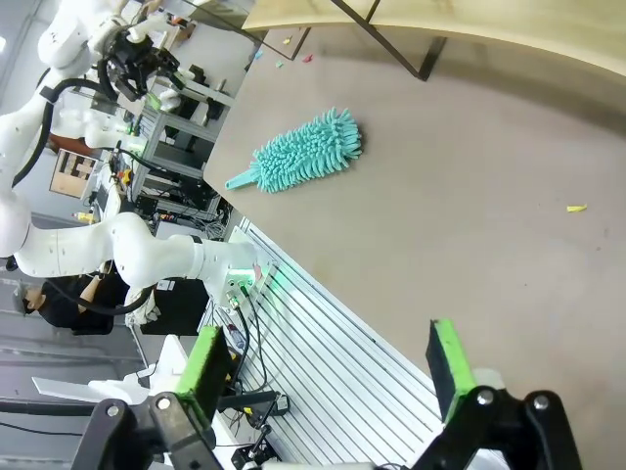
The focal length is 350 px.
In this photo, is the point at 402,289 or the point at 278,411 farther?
the point at 278,411

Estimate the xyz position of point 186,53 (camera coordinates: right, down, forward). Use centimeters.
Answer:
(-169.7, -250.1, 403.7)

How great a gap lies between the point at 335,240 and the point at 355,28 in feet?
1.535

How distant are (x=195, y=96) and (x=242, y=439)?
2888 millimetres

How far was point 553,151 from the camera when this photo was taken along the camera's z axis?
376 millimetres

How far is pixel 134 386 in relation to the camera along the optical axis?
0.901 metres

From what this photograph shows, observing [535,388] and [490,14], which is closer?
[490,14]

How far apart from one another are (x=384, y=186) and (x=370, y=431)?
482 mm

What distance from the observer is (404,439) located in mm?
587

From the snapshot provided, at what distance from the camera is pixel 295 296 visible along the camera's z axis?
0.861 meters

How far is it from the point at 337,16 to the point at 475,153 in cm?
29.4

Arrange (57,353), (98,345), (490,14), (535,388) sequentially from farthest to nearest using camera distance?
(98,345), (57,353), (535,388), (490,14)

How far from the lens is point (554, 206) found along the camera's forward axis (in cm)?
36.9

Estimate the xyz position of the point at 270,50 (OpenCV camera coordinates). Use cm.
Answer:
(-12.3, -54.1, 89.8)

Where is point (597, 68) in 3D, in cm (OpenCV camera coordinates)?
(25.8, -15.7, 21.7)

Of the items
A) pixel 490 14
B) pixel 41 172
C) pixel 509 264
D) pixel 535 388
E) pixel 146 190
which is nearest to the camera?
pixel 490 14

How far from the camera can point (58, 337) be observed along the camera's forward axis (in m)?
2.442

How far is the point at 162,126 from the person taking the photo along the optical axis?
1.934 metres

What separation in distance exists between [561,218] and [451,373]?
1.234 ft

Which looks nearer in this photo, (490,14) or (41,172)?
(490,14)

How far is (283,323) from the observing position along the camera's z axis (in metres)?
0.876

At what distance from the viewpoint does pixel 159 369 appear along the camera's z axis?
1.065m

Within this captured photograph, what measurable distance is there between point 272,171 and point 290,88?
23.2 centimetres
